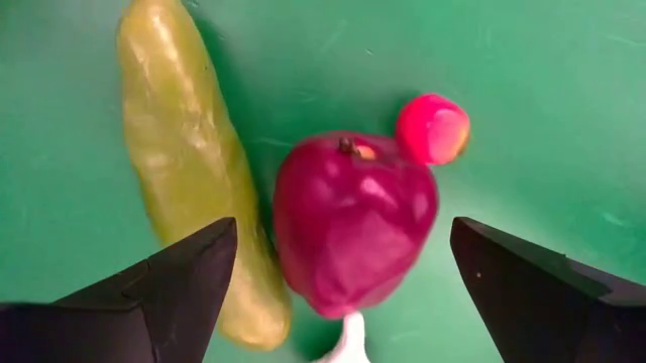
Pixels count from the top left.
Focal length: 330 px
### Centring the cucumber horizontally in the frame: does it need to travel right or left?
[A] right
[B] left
A

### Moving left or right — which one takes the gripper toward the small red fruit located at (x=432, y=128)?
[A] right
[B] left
A

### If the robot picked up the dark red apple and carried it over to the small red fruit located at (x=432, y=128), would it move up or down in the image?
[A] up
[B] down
A

